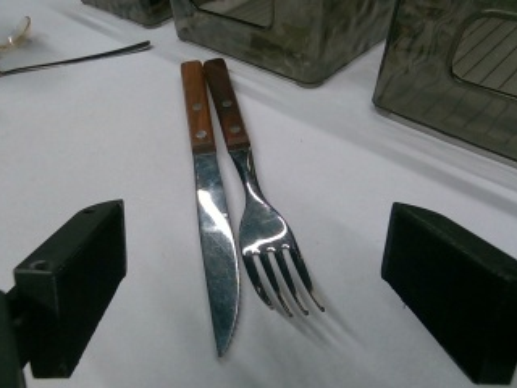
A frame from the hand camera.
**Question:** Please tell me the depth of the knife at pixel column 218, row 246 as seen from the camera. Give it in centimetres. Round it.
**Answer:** Approximately 15cm.

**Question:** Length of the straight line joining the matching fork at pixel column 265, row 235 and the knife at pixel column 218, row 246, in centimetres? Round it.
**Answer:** Approximately 2cm.

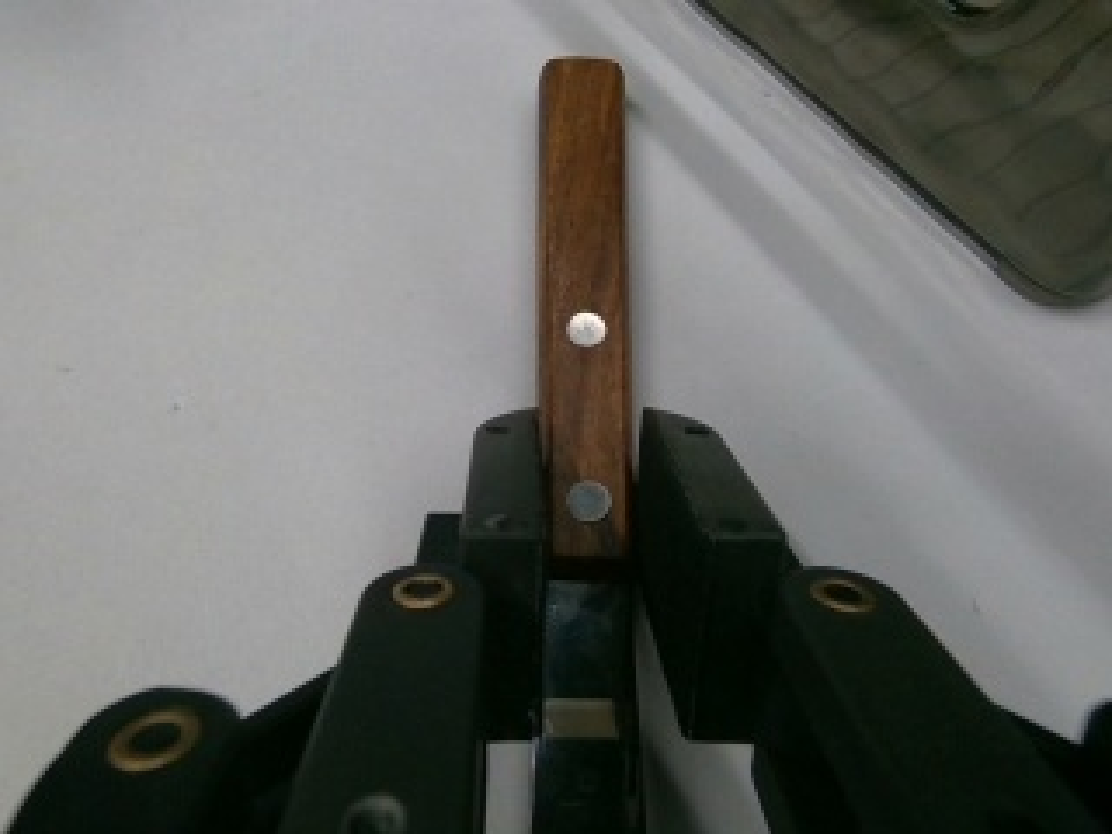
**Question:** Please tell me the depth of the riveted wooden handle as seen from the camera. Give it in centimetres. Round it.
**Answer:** Approximately 12cm.

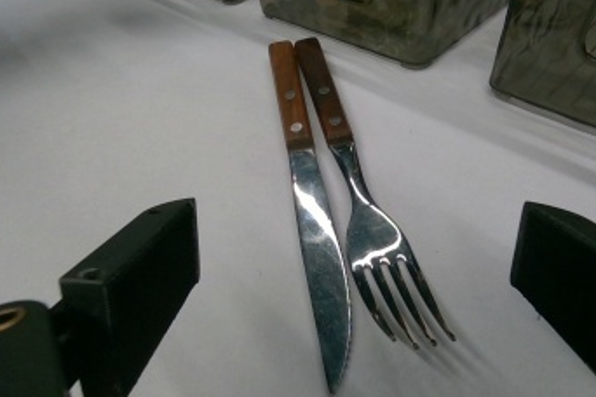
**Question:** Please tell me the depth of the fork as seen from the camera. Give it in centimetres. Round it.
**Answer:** Approximately 15cm.

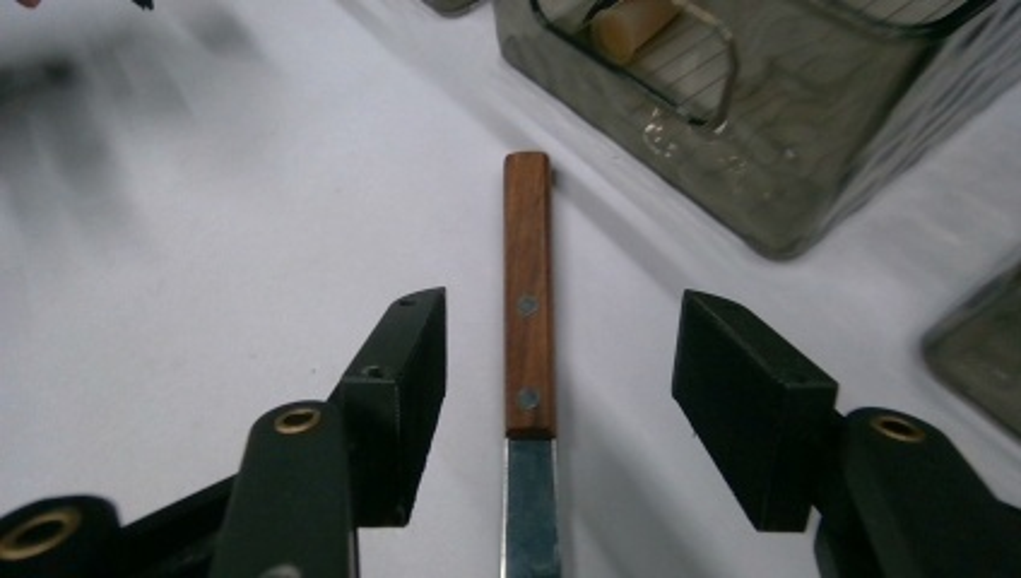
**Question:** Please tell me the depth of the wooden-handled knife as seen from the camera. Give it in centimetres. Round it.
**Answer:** Approximately 12cm.

